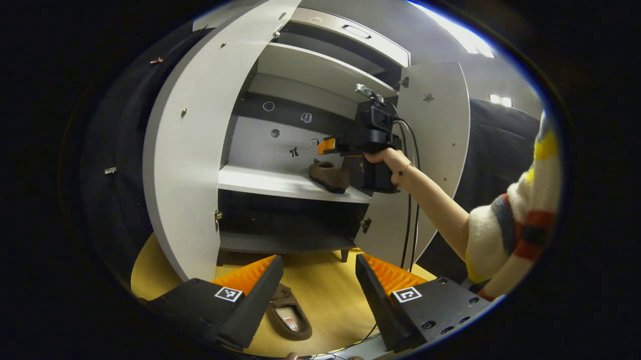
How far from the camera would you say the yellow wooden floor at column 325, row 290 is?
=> 40.9 cm
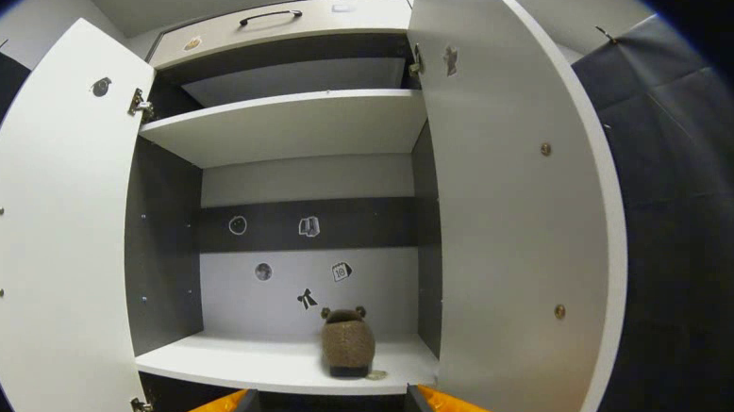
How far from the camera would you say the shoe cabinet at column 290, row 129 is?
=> 52.5 cm
